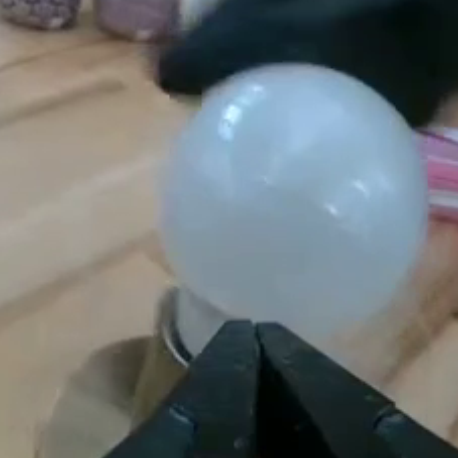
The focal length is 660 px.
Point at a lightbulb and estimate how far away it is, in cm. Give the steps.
Position in the image: (293, 184)
Edges: (161, 216), (426, 190)
Span in the image = sqrt((426 - 161)^2 + (216 - 190)^2) = 266 px
Physical span: about 5.6 cm
Depth = focal length * physical span / span in the image = 660 * 5.6 / 266 = 13.9 cm
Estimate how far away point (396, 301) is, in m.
0.316
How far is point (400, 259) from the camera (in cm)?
13.3
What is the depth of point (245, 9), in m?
0.161
